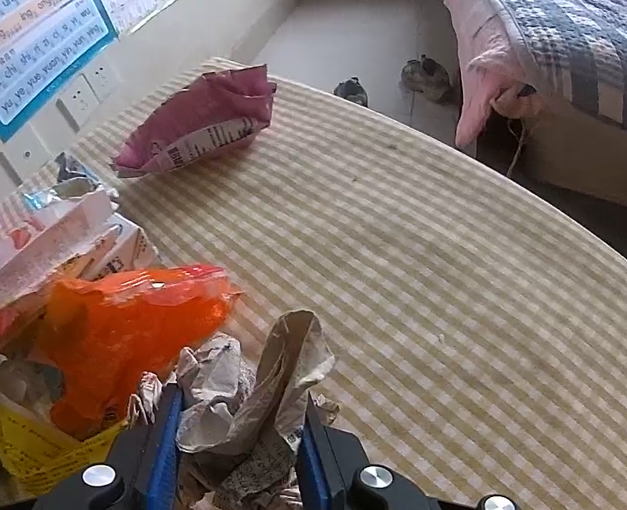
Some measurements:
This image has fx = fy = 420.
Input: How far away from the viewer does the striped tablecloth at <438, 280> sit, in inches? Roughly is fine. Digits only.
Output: 9
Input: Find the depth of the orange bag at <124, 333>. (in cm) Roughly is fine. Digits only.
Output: 15
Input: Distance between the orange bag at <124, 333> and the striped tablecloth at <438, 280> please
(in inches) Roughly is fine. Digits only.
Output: 6
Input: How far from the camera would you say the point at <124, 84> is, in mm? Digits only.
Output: 852
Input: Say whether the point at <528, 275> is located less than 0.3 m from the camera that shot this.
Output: Yes.
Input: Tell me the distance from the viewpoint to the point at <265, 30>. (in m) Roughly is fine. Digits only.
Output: 1.50
